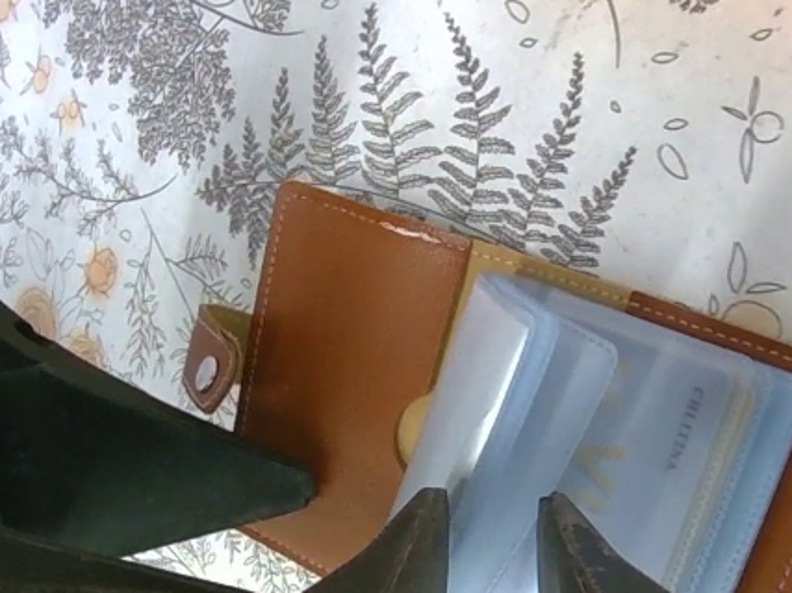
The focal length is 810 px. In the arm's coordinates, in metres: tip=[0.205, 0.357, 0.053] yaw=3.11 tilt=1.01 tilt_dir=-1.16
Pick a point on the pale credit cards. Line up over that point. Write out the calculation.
Pale credit cards: at (670, 456)
Where the gripper would land: (491, 509)
Error right in the picture ~ 0.028 m
Error up in the picture ~ 0.009 m
Picture right, in the arm's axes = (cos(yaw), sin(yaw)) = (cos(3.11), sin(3.11)) = (-1.000, 0.032)
Picture up, in the arm's axes = (-sin(yaw), cos(yaw)) = (-0.032, -1.000)
Move = error right * picture right + error up * picture up = 0.028 * (-1.000, 0.032) + 0.009 * (-0.032, -1.000) = (-0.028, -0.008) m
New position = tip + move = (0.205, 0.357) + (-0.028, -0.008) = (0.177, 0.349) m
Length of the move = sqrt((-0.028)**2 + (-0.008)**2) = 0.029 m
Lined up to begin with (within 0.02 m)? 0.029 >= 0.02, so no
